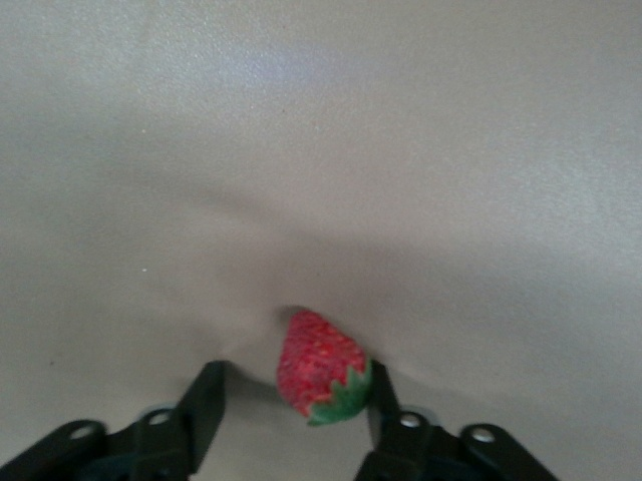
Is the strawberry's width under 2 cm?
Answer:
No
How far off is the strawberry from whoever took this picture? No need to be exact.
Answer:
12 cm
